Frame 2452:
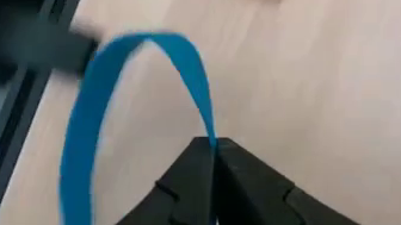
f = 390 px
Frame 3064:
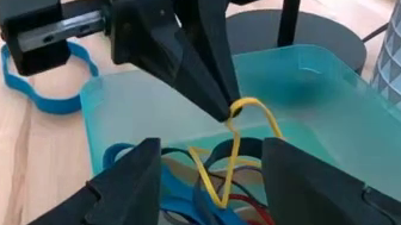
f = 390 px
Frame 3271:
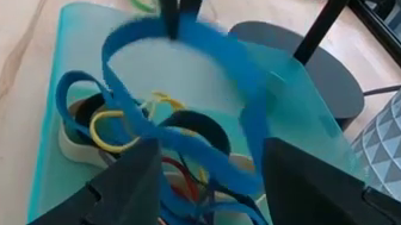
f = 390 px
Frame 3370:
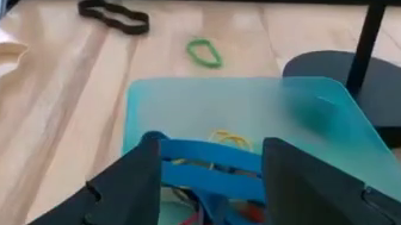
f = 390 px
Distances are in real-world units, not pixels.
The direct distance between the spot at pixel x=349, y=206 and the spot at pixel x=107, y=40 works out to 50.9 centimetres.
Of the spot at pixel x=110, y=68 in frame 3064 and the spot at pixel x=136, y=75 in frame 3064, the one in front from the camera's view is the spot at pixel x=136, y=75 in frame 3064.
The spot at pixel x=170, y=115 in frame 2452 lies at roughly 16.7 centimetres from the camera.
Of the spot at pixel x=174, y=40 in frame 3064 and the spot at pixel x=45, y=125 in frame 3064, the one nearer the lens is the spot at pixel x=174, y=40 in frame 3064.
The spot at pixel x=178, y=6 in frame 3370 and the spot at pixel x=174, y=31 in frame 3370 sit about 10.1 centimetres from each other.
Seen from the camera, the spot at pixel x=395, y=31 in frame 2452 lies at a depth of 14.7 centimetres.
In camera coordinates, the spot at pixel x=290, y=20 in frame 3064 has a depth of 37.5 centimetres.
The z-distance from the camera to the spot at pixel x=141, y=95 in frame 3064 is 29.5 centimetres.
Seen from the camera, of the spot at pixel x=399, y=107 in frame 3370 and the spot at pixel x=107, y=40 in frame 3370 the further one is the spot at pixel x=107, y=40 in frame 3370.
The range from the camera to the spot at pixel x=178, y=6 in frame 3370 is 65.5 centimetres.
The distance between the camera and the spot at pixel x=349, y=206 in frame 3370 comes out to 7.0 centimetres.
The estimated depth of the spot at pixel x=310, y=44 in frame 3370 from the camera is 55.4 centimetres.
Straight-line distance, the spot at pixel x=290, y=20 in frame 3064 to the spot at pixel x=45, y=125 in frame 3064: 24.5 centimetres.
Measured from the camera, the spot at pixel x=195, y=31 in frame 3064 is 21.3 centimetres away.
